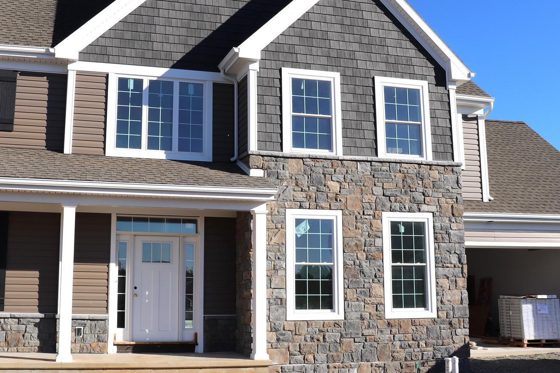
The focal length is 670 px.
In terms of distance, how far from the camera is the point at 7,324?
11960 millimetres

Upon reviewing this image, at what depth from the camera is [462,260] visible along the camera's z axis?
1360cm

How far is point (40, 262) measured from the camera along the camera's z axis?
40.4 ft

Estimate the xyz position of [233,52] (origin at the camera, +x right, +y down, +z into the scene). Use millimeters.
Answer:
(-890, -2559, 12604)

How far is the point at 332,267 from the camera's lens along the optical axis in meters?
12.7

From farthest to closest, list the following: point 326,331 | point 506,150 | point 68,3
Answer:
point 506,150 > point 68,3 > point 326,331

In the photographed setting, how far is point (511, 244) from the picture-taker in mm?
16092

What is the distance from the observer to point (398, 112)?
44.8 ft

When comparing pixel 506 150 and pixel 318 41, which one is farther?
pixel 506 150

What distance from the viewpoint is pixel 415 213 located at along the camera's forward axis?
43.9ft

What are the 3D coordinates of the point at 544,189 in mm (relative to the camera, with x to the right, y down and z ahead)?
(6664, 65, 17572)

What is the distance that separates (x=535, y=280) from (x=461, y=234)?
660 centimetres

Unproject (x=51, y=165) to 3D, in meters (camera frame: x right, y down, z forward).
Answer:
(-4.05, -0.37, 11.59)

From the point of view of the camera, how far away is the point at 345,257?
1271 centimetres

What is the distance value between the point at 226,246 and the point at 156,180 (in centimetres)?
241

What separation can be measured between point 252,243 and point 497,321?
10508 millimetres

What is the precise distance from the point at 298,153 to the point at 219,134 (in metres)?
1.81

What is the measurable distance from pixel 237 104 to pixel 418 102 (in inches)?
145

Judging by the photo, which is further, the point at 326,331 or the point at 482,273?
the point at 482,273

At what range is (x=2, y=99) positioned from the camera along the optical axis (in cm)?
1254

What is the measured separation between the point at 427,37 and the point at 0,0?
9.27 m

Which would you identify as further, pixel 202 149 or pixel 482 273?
pixel 482 273

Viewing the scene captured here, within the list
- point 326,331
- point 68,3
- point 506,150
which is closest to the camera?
point 326,331
